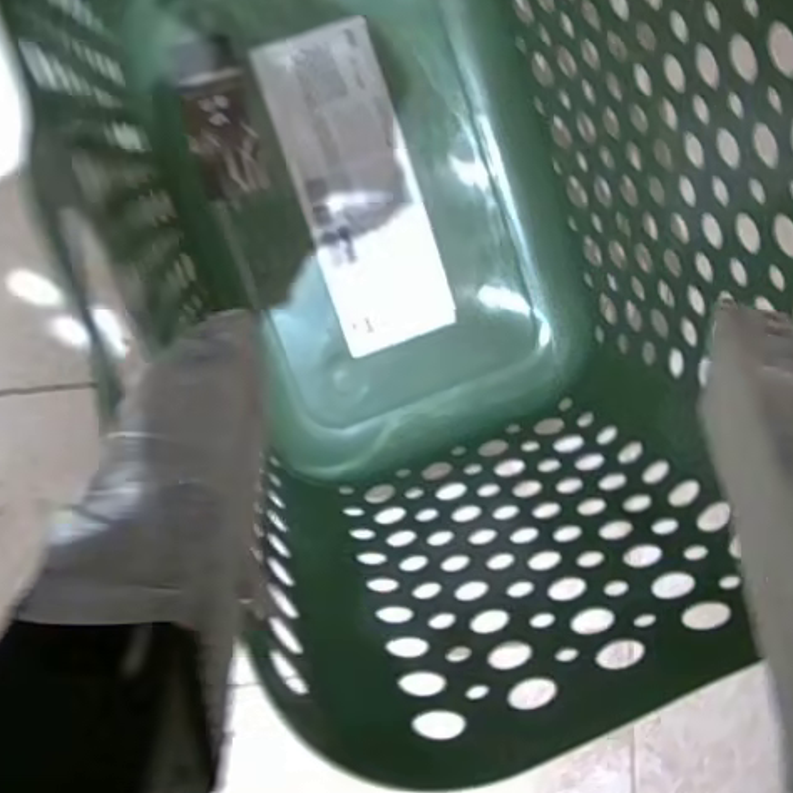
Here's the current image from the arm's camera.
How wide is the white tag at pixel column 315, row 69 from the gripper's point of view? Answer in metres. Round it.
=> Around 0.07 metres, I'd say.
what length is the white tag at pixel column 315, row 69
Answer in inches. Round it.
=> 8 inches or so.
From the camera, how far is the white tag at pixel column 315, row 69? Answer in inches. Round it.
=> Around 27 inches.
